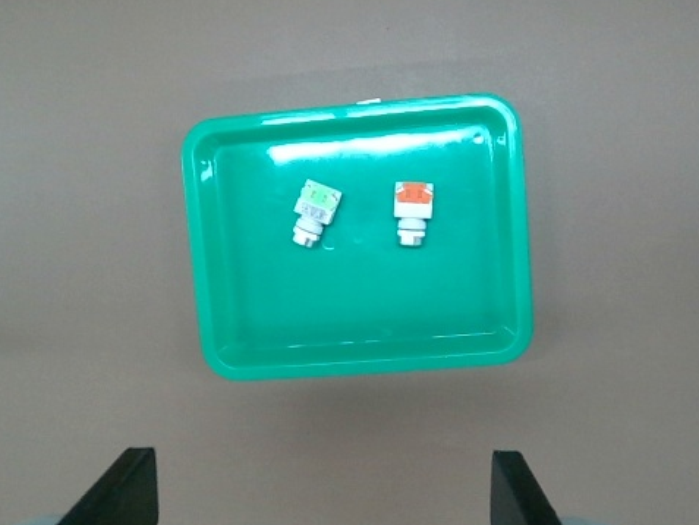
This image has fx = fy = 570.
nearer the camera, the spot at pixel (610,37) or the spot at pixel (25,320) ... the spot at pixel (610,37)
the green tray at (358,330) depth estimate ... 59.4cm
Distance (the green tray at (358,330), the spot at pixel (685,458)) ... 36.4cm
dist the spot at pixel (202,153) to the spot at pixel (361,304) ... 22.1cm
camera-to-spot at pixel (202,153) distance ... 56.6cm
d(the spot at pixel (25,320), the spot at pixel (610,37)) ... 67.5cm
sensor-to-spot at pixel (698,153) distance ... 54.7cm
